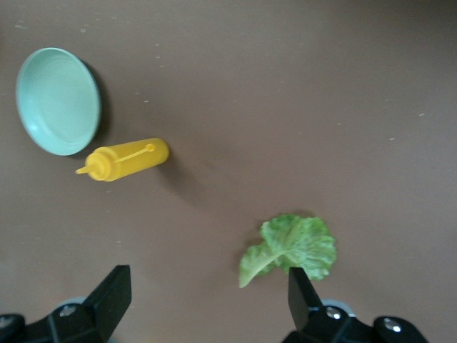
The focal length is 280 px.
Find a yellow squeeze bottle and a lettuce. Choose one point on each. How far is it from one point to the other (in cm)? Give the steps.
Yellow squeeze bottle: pixel (110, 163), depth ≈ 35.8 cm
Lettuce: pixel (297, 241), depth ≈ 43.1 cm
Gap in the image plane ≈ 28.6 cm
Depth gap = 43.1 − 35.8 = 7.3 cm
Total distance = √(gap in the image plane² + depth gap²) = √(28.6² + 7.3²) = 29.5 cm
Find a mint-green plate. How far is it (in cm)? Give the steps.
Position in the image: (58, 98)
Opposite edges: (45, 49), (71, 153)
Span in pixels = √((71 − 45)² + (153 − 49)²) = 107 px
True span ≈ 19.6 cm
Distance = focal length × true span / span in pixels = 280 × 19.6 / 107 = 51.3 cm
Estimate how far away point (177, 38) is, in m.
0.45
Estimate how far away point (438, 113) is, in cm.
35.6
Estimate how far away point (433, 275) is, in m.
0.40
